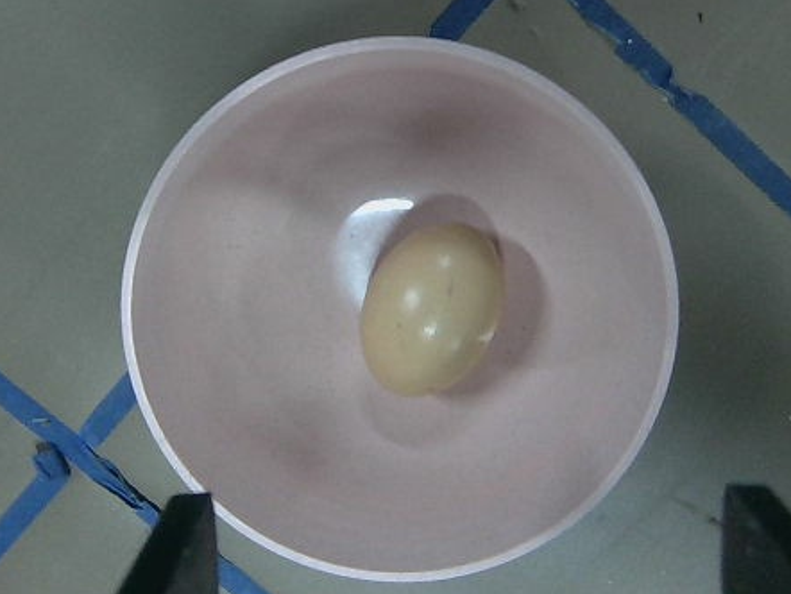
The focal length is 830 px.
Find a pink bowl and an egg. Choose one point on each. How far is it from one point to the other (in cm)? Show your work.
Pink bowl: at (355, 144), depth ≈ 26.6 cm
Egg: at (432, 308), depth ≈ 24.8 cm
Difference in the image plane ≈ 5.6 cm
Depth difference = 26.6 − 24.8 = 1.8 cm
Distance = √(difference in the image plane² + depth difference²) = √(5.6² + 1.8²) = 5.9 cm
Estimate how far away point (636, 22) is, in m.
0.274
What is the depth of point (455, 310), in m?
0.249
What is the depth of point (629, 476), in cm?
29.6
